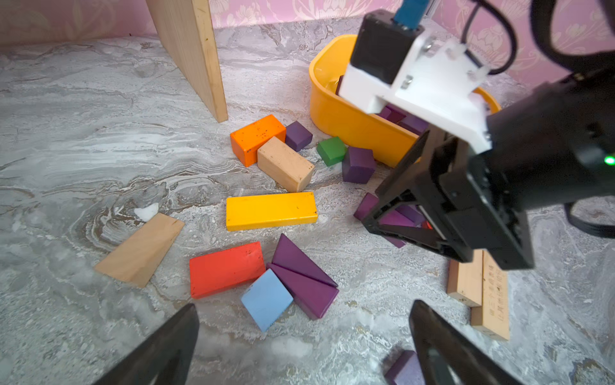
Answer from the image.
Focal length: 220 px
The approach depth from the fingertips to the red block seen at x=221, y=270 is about seven centimetres.
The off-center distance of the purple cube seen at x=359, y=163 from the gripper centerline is six centimetres right.
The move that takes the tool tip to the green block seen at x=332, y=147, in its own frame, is three centimetres right, one centimetre up and twenty centimetres forward.
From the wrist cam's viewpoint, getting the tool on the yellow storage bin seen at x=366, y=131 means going up.
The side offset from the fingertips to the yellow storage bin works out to seven centimetres right.
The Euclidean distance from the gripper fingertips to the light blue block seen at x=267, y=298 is eight centimetres.
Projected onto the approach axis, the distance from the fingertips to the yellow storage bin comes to nineteen centimetres.
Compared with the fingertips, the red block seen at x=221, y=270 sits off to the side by seven centimetres left.
